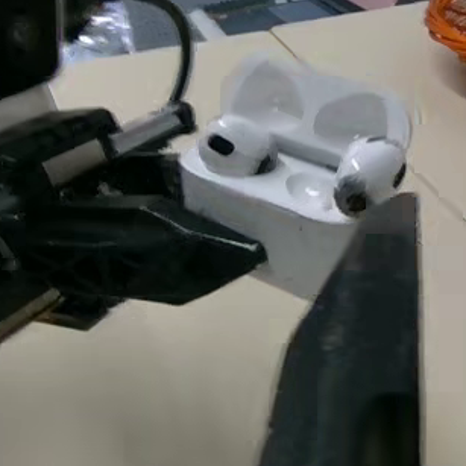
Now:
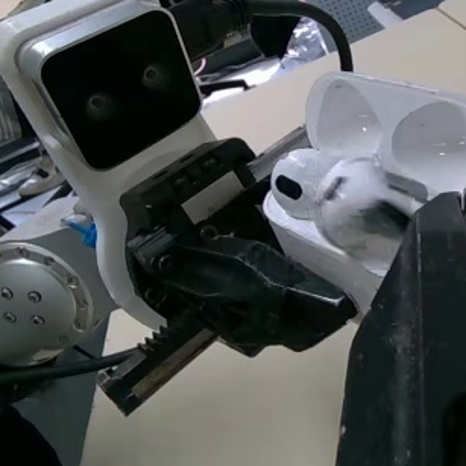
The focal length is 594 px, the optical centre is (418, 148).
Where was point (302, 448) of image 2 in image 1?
[67, 464]
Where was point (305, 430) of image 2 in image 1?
[74, 444]
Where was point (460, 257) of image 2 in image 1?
on the gripper
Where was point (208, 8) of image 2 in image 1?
out of view
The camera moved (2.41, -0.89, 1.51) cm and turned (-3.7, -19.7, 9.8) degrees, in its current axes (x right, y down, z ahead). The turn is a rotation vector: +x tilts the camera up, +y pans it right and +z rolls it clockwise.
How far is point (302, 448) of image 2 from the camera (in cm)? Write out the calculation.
Match in image 1: (67, 464)
Lens distortion: too large to triangulate
Depth ≈ 30.5 cm
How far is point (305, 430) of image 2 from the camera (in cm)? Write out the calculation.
Match in image 1: (74, 444)
Lens distortion: too large to triangulate
Depth ≈ 31.4 cm
